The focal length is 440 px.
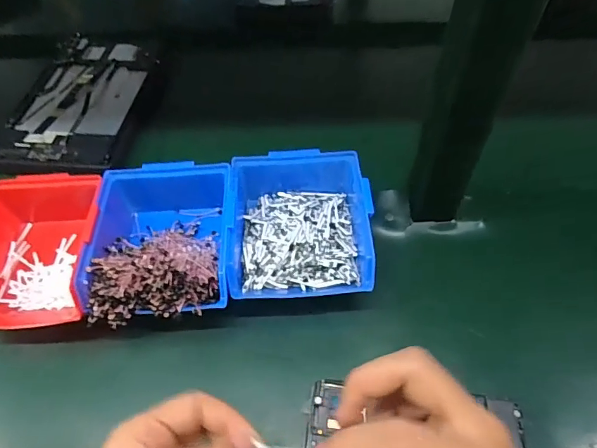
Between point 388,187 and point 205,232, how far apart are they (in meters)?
0.199

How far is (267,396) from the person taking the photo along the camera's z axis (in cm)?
38.3

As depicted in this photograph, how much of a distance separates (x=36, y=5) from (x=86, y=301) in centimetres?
67.4

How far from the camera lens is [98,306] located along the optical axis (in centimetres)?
35.0

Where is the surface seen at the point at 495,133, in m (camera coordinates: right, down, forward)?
(0.387, -0.177, 0.855)

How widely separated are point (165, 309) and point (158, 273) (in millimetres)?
34

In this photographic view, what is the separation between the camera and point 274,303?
1.291ft

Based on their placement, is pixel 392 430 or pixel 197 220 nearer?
pixel 392 430

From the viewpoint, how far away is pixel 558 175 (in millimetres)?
728

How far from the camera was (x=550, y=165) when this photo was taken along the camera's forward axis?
2.462 feet

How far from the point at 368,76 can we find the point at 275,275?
44.8cm

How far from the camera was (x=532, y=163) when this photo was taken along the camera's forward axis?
0.785m

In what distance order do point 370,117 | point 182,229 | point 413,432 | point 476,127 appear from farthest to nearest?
1. point 370,117
2. point 182,229
3. point 476,127
4. point 413,432

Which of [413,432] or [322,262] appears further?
[322,262]

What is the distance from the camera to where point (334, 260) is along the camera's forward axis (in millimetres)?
394

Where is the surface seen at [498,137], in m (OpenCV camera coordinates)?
(0.390, -0.169, 0.848)

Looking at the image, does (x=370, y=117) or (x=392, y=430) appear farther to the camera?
(x=370, y=117)

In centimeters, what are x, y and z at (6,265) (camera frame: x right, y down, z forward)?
(-28.5, 4.1, 42.6)

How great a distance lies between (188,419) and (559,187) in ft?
2.312

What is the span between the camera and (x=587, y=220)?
66.3 cm

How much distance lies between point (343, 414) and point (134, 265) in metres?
0.228

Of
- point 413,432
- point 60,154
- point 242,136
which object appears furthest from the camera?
point 242,136

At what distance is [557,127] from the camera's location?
0.745 meters
